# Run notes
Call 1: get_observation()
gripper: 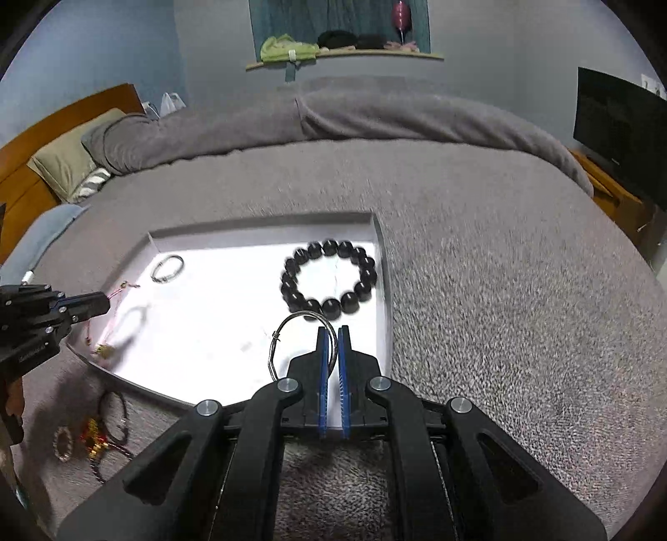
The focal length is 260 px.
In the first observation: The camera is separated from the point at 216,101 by 39 inches.
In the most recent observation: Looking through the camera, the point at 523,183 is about 13 inches away.
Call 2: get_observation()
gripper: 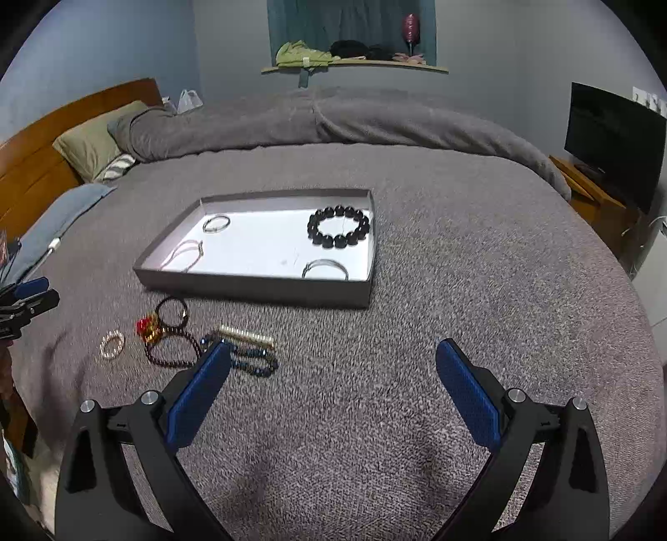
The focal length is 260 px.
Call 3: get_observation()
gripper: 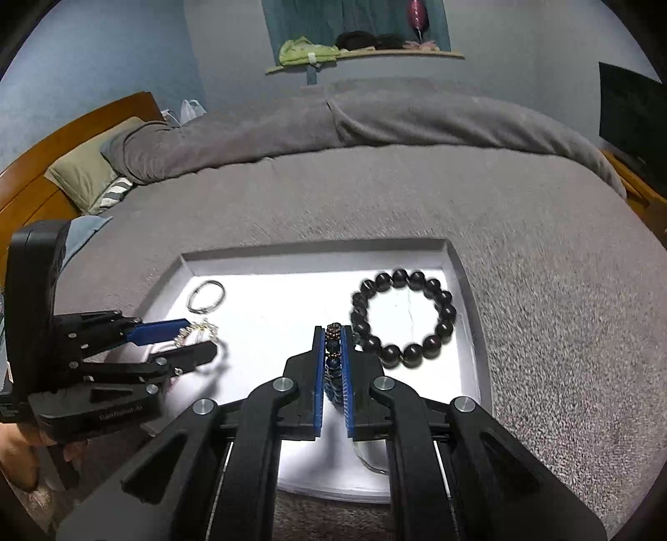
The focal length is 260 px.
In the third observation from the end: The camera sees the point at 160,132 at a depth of 30 inches.
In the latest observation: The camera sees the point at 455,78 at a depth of 56 inches.
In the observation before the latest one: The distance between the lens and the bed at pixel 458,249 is 11 inches.
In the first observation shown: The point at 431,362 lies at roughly 6 inches from the camera.
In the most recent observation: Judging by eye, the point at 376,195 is 14 inches from the camera.
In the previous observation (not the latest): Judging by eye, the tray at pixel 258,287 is 9 inches from the camera.
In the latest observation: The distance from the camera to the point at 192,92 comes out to 62 inches.
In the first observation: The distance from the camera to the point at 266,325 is 8 inches.
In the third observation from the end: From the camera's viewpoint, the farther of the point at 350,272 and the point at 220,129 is the point at 220,129.
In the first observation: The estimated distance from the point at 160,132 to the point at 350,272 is 42 inches.
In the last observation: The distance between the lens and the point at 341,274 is 9 inches.
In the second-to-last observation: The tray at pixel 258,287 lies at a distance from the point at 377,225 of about 7 inches.
